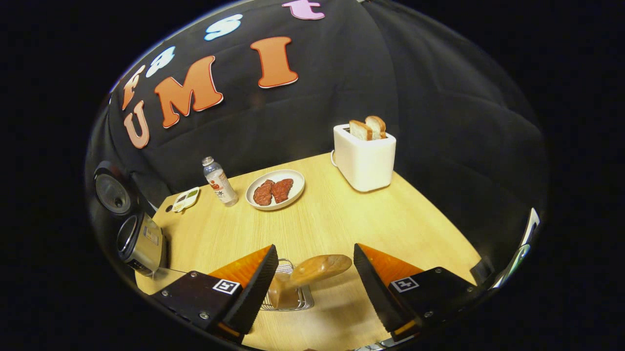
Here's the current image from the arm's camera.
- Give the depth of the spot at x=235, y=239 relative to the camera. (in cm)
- Close to 35 cm.
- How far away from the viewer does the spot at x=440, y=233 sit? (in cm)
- I'd say 25 cm.
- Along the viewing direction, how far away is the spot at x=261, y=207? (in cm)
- Approximately 42 cm.
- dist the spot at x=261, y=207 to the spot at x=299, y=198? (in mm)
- I'd say 116 mm.
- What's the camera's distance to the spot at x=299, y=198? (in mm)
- Roughly 462 mm.
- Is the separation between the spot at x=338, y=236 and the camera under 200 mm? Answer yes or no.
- no
